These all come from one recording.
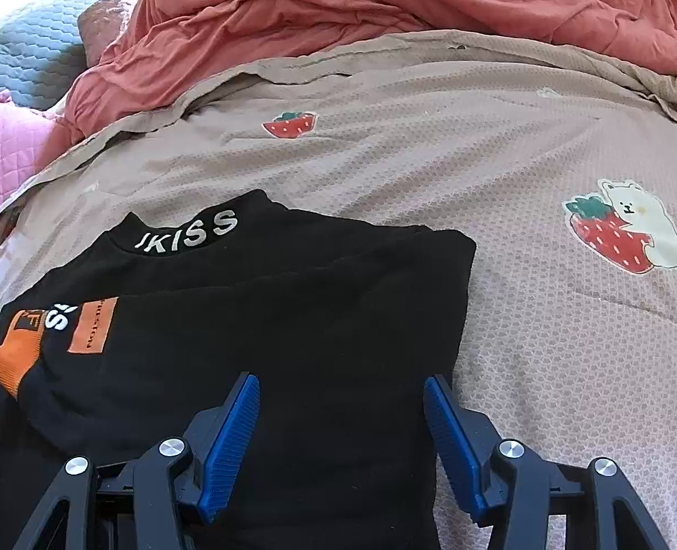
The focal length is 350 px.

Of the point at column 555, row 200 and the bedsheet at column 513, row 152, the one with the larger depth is the bedsheet at column 513, row 152.
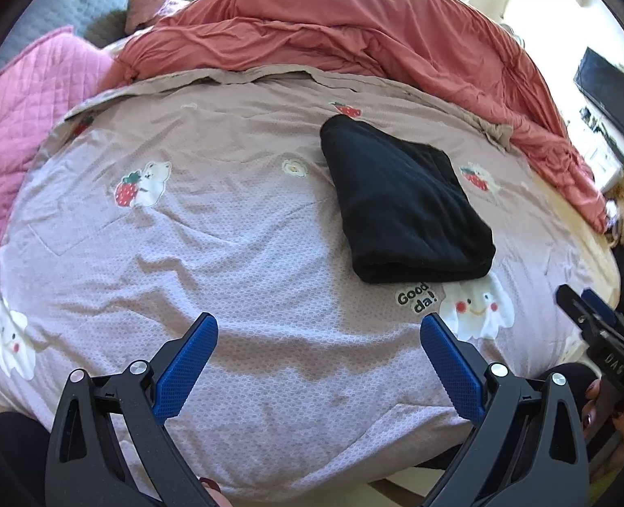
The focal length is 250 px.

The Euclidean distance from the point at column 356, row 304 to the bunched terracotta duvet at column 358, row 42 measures 25.8in.
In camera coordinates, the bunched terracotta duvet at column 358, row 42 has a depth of 18.8in.
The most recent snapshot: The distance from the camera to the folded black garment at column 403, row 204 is 9.4in.
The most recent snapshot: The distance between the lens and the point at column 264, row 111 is 15.5in.
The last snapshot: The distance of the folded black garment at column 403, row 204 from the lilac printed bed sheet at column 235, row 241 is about 6.9in.
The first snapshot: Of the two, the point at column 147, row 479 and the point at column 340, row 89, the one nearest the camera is the point at column 147, row 479.
